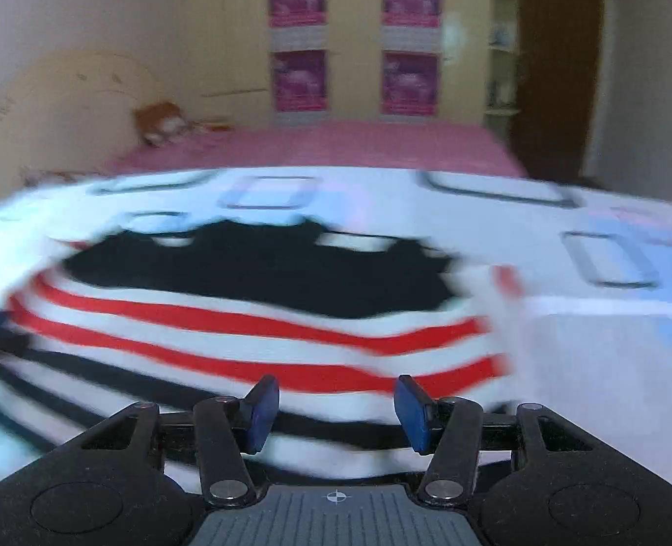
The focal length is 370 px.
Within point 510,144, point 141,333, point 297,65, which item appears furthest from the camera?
point 510,144

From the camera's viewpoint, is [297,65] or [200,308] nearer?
[200,308]

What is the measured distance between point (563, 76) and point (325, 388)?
3.361 m

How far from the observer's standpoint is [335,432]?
183 millimetres

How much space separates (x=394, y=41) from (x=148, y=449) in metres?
2.609

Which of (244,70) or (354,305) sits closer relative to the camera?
(354,305)

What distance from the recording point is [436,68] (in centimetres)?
215.7

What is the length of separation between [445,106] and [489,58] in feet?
1.660

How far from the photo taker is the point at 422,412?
0.300ft

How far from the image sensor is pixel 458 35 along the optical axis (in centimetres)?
199.8

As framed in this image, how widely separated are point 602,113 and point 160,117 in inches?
135.66

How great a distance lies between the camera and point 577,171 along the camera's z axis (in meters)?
2.797

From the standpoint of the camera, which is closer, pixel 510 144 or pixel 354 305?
pixel 354 305

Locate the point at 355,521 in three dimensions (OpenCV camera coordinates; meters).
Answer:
(0.003, 0.039, 0.048)

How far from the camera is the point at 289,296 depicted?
0.902 feet

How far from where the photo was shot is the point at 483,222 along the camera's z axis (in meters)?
0.395

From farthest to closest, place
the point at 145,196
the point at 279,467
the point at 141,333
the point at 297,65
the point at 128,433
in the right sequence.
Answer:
1. the point at 297,65
2. the point at 145,196
3. the point at 141,333
4. the point at 279,467
5. the point at 128,433

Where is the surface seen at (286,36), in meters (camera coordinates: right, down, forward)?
(-0.338, -1.635, 2.122)

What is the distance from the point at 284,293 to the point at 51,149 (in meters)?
1.537

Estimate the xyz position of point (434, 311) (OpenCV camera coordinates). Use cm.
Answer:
(7.0, 2.7, 25.5)

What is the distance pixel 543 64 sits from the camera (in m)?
2.302

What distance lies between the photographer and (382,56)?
2151 mm

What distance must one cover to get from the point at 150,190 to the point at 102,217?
0.315 feet
